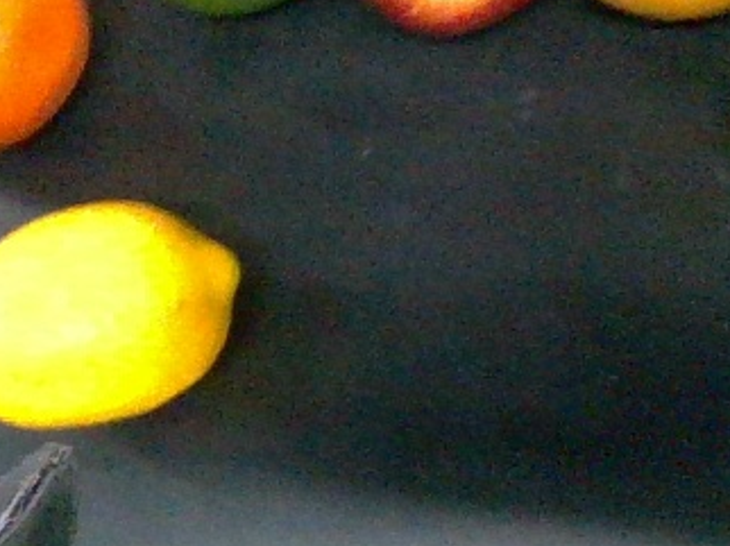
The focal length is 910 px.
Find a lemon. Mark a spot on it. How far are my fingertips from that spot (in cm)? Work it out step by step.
Where the fingertips would meet: at (456, 481), depth ≈ 10.0 cm
Lemon: at (96, 311), depth ≈ 26.0 cm
Forward = object depth − fingertip depth = 26.0 − 10.0 = 16.0 cm
Right of the fingertips ≈ -9.1 cm
Down from the fingertips ≈ -1.3 cm
Total distance = √(forward² + right² + down²) = √(16.0² + (-9.1)² + (-1.3)²) = 18.5 cm
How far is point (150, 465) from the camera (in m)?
0.301
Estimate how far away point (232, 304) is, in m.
0.319
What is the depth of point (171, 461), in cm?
30.0
